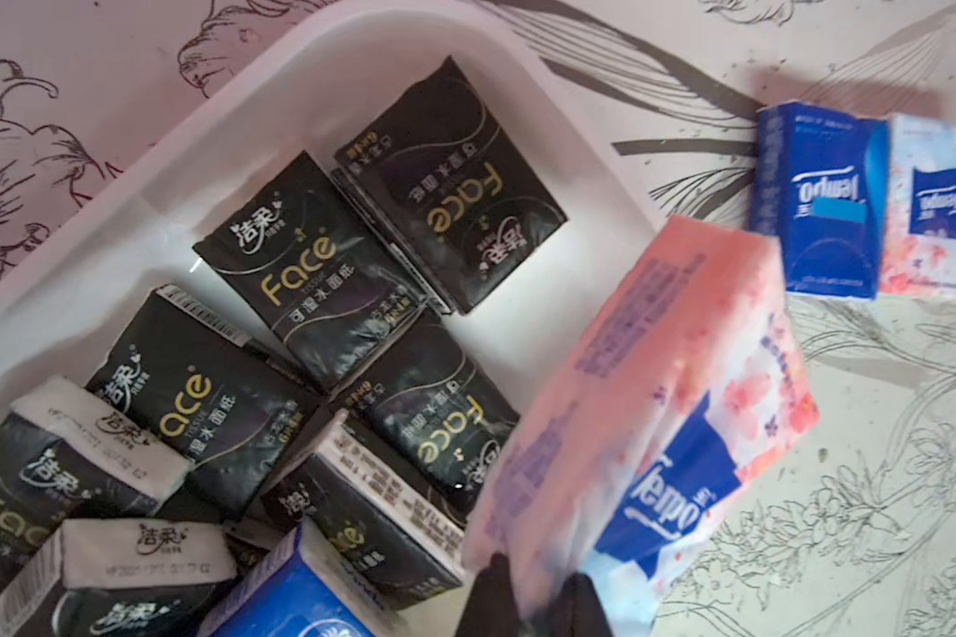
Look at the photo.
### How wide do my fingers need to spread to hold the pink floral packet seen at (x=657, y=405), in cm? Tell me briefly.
The real-world width of the pink floral packet seen at (x=657, y=405) is close to 3.4 cm.

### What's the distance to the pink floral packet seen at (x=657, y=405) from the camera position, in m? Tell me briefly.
The distance between the lens and the pink floral packet seen at (x=657, y=405) is 0.083 m.

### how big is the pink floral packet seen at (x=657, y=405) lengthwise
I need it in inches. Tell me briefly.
At full length, the pink floral packet seen at (x=657, y=405) measures close to 2.4 in.

